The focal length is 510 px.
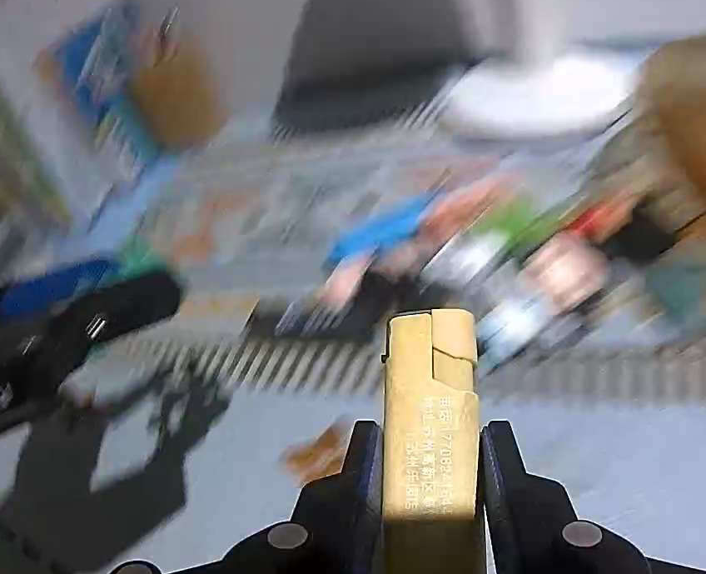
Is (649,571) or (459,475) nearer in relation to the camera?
(649,571)

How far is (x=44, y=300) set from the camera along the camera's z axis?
0.185 meters

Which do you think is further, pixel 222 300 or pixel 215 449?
pixel 222 300

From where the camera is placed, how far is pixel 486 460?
103 mm

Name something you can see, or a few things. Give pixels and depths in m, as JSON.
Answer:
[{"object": "gold lighter", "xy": [430, 457], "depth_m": 0.108}]

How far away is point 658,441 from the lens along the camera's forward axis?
0.170 meters

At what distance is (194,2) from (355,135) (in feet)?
0.957

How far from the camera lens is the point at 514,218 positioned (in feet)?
0.826

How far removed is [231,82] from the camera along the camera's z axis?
598mm

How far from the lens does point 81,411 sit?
0.318 m

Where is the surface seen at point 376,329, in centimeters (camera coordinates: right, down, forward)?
(1.2, 2.1, 25.8)

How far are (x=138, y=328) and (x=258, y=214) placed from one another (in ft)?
0.862

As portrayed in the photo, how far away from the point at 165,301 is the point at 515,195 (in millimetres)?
203

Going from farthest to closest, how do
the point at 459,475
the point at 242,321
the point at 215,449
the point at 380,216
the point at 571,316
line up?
the point at 380,216 > the point at 242,321 > the point at 215,449 > the point at 571,316 > the point at 459,475

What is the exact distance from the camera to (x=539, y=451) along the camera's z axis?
0.190 meters

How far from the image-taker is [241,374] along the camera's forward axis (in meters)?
0.285

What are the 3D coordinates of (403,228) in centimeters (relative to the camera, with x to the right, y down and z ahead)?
(3.0, -3.5, 30.9)

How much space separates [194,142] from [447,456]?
1.850 feet
